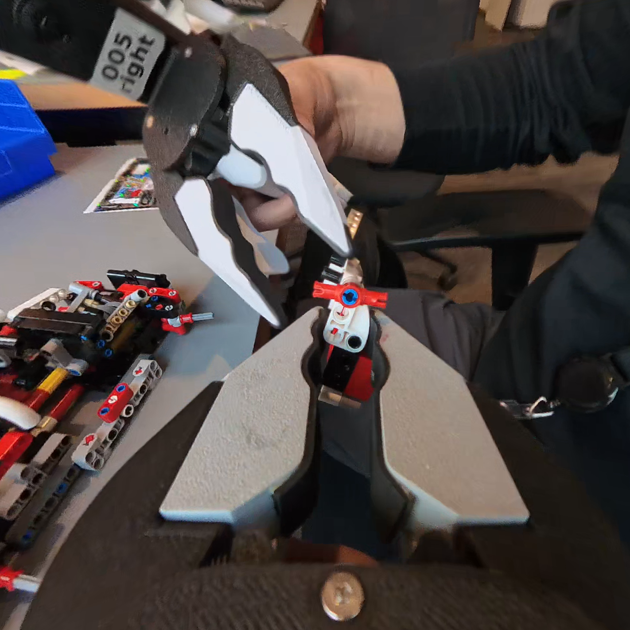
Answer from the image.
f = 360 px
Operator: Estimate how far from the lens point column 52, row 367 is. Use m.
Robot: Around 0.234 metres
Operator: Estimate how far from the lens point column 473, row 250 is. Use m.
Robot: Around 1.491 metres
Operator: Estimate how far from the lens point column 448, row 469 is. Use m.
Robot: Around 0.067 metres
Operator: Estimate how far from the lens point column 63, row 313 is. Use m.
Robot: Around 0.230 metres
